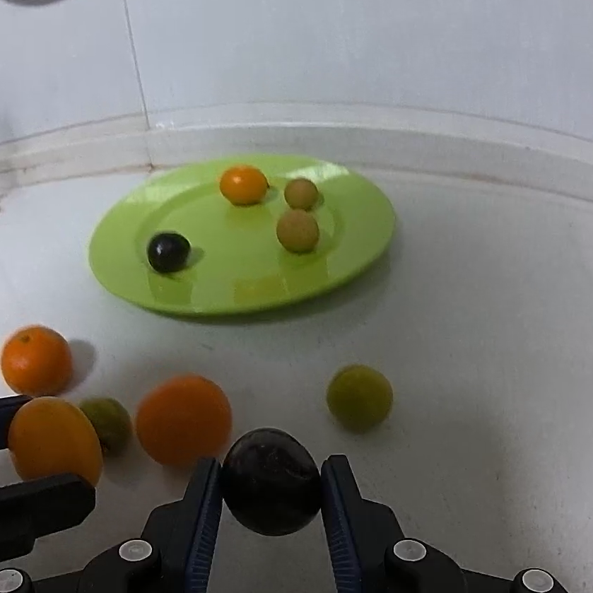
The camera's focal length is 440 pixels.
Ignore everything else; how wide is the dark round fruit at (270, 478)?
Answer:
Around 2.9 cm
